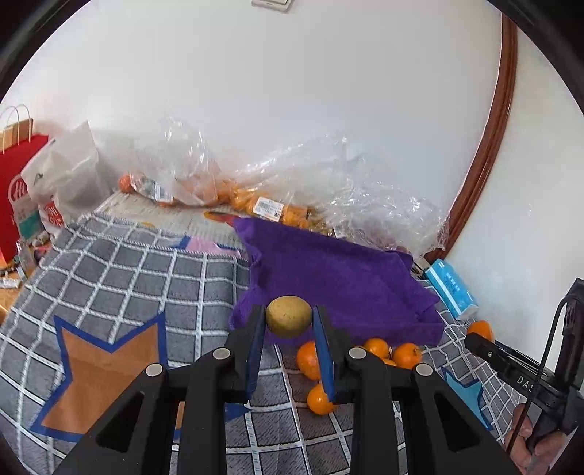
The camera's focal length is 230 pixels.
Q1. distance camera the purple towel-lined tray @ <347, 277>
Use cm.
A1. 37.9 cm

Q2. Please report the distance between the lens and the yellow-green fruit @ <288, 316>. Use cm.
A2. 11.6 cm

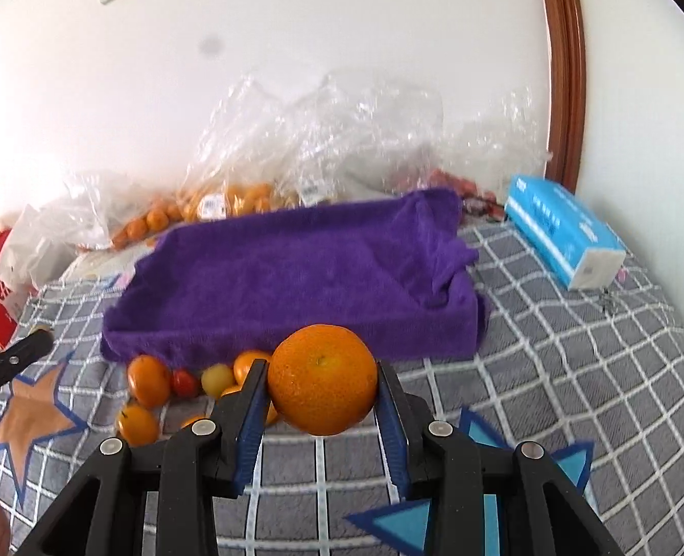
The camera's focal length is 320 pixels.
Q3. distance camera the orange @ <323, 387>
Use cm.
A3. 9.5 cm

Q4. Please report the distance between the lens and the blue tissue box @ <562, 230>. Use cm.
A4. 26.6 cm

